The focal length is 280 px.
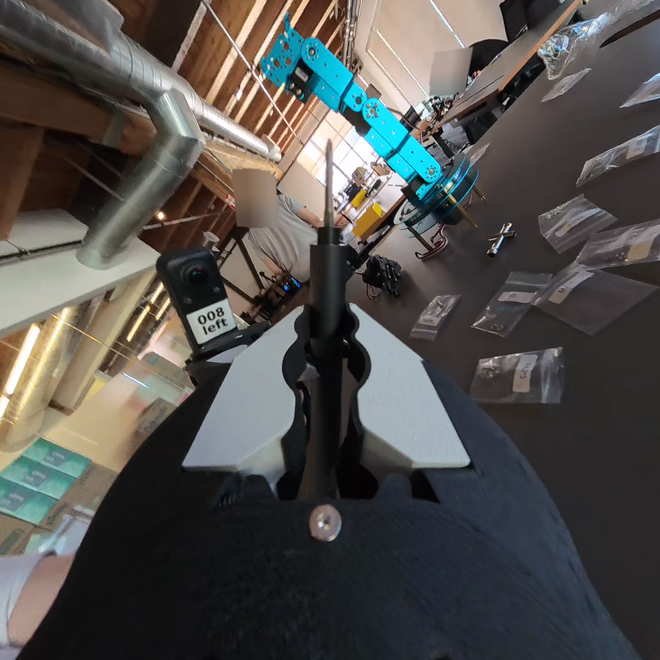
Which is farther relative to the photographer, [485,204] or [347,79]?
[485,204]

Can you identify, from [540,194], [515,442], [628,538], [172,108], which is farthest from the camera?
[172,108]

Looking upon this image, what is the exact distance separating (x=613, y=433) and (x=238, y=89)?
553.7 cm

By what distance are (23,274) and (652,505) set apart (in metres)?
3.619

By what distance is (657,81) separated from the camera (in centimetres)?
26.3

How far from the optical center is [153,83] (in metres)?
2.151

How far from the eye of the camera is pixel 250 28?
345.4 centimetres

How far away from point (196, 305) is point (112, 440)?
8.095ft

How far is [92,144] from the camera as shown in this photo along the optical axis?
2.784 metres

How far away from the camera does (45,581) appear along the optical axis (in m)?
0.377

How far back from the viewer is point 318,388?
0.134m

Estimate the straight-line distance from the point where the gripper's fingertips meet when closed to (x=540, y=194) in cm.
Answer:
30.8

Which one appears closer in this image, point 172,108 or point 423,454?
point 423,454

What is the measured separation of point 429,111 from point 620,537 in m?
5.297

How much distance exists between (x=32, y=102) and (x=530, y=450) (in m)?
2.790

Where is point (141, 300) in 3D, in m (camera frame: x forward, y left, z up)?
(4.458, 3.041, 0.473)

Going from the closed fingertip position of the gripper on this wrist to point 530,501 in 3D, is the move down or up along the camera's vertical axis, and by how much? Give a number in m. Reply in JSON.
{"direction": "down", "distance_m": 0.048}

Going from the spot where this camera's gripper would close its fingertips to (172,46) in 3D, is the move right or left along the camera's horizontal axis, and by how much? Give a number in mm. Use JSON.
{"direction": "left", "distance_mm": 1472}

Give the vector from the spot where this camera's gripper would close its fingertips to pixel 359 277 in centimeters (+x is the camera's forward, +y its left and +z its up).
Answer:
(50.5, -7.2, 11.2)

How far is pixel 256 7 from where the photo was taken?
10.680 feet

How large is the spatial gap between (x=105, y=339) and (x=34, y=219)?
1.850 metres

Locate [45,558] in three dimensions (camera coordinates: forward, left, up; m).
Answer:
(0.414, 0.426, -0.342)

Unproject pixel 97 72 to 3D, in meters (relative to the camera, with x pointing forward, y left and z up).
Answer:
(1.755, 1.471, 1.633)

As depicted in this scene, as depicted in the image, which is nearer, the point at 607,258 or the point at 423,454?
the point at 423,454

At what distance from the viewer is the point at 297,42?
324 millimetres

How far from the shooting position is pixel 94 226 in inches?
108.48

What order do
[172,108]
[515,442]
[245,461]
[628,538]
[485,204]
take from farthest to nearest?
[172,108] > [485,204] > [515,442] > [628,538] > [245,461]
